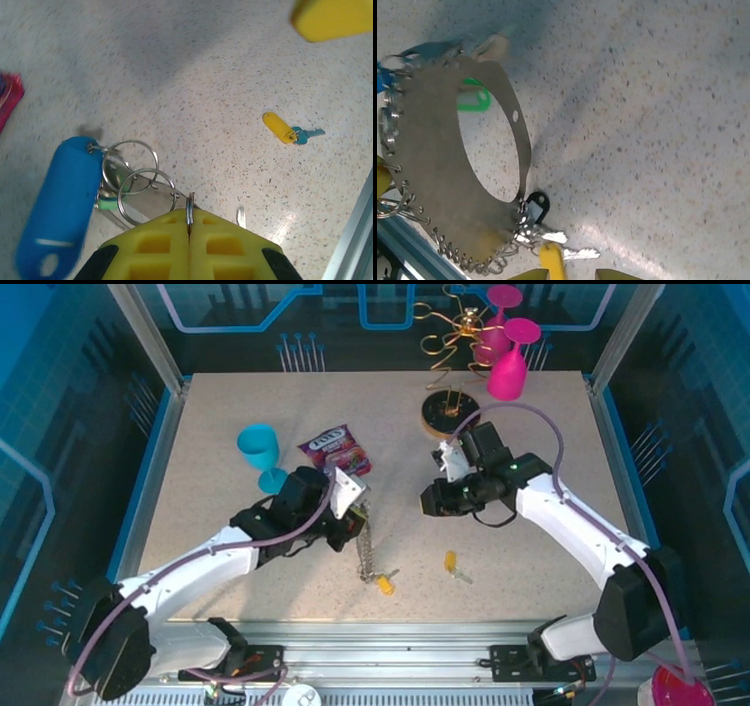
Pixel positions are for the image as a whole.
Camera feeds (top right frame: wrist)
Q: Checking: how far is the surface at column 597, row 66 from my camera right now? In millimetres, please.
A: I'd estimate 257 mm.
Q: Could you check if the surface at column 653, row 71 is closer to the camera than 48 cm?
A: yes
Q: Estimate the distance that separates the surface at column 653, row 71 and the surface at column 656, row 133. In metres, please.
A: 0.043 m or so.
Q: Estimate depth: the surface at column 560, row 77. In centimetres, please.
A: I'd estimate 27.6 cm.
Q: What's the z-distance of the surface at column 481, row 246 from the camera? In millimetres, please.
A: That's 228 mm.
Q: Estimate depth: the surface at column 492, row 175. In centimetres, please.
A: Looks like 31.8 cm.
